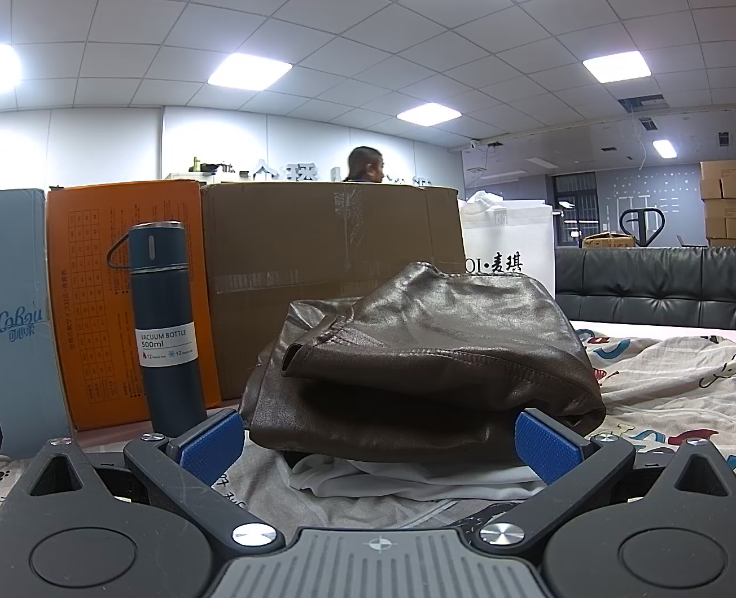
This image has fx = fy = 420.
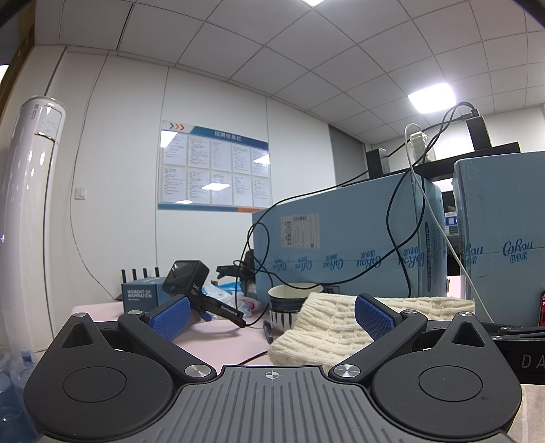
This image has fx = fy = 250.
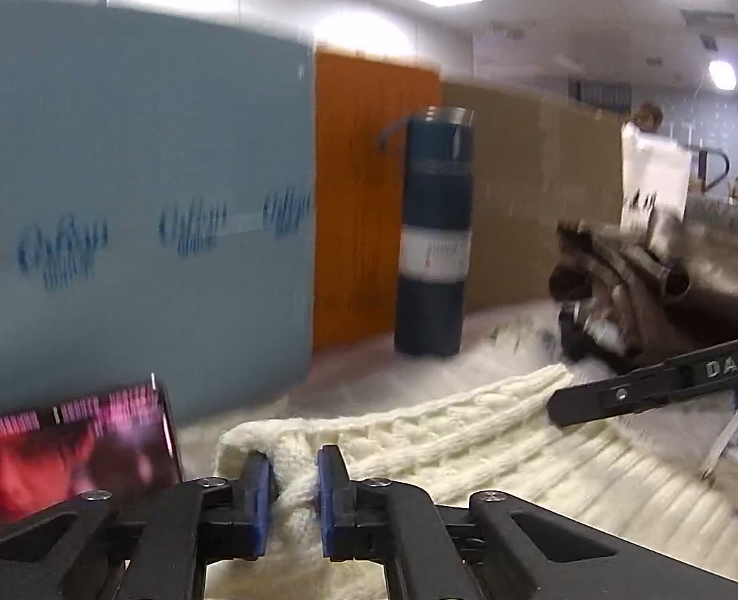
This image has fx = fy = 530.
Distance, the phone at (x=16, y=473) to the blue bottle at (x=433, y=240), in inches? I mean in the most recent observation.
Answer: roughly 14.9 in
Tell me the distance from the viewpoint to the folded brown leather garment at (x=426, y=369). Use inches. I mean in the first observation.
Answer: roughly 9.7 in
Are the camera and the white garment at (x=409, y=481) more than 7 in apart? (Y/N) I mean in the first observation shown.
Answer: Y
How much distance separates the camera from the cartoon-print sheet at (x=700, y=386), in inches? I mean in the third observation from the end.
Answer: roughly 12.8 in
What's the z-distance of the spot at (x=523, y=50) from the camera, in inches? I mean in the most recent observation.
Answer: roughly 215.8 in
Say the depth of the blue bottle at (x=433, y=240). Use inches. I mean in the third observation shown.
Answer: roughly 18.6 in
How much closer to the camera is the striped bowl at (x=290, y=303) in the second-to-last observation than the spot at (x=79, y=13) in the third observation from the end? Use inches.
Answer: 50.2 in
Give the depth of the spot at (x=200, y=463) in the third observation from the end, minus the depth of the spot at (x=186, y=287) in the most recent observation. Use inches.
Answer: -8.5 in
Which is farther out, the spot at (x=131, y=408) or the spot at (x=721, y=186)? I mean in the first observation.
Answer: the spot at (x=721, y=186)
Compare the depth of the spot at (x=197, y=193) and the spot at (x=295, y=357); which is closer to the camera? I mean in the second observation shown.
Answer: the spot at (x=295, y=357)
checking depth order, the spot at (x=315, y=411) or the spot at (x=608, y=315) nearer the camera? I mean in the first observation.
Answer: the spot at (x=315, y=411)
